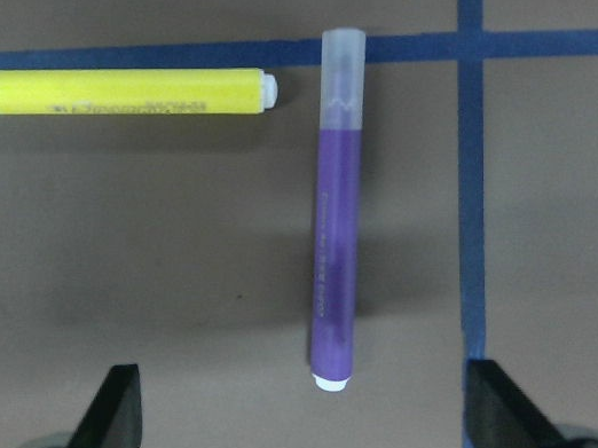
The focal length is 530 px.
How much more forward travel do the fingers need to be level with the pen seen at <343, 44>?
Roughly 1.3 inches
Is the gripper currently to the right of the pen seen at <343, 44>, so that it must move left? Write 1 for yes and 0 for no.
0
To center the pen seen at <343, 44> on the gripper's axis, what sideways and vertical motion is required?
Right: 0.7 inches, then up: 4.0 inches
